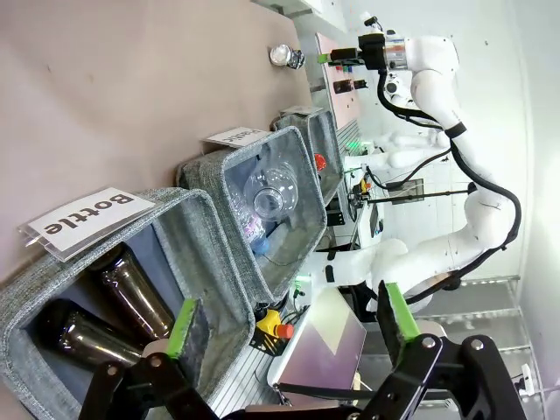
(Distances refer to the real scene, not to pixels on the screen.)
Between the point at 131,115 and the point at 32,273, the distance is 23 cm.
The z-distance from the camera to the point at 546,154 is 232 cm.
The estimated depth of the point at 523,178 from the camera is 271 cm.
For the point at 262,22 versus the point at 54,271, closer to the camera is the point at 54,271.
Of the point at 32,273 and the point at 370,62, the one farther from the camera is the point at 370,62.
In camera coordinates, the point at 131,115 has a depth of 35 cm.
